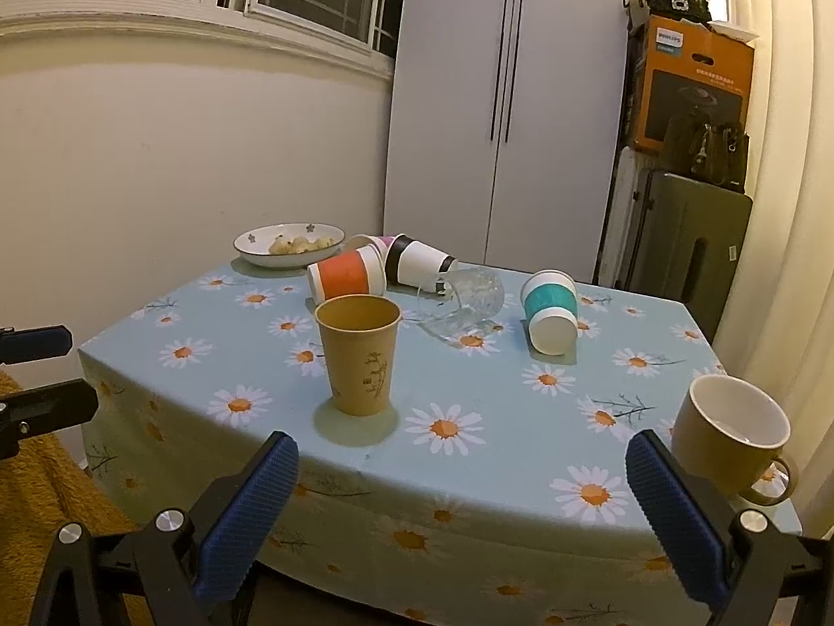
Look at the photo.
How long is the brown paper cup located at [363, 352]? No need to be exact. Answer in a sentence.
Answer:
Taking its longest dimension, the brown paper cup located at [363, 352] measures about 103 millimetres.
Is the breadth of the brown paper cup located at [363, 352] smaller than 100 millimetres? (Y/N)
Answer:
Y
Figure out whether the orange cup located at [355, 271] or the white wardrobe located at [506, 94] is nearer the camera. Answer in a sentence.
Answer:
Between the white wardrobe located at [506, 94] and the orange cup located at [355, 271], the one that comes first in depth is the orange cup.
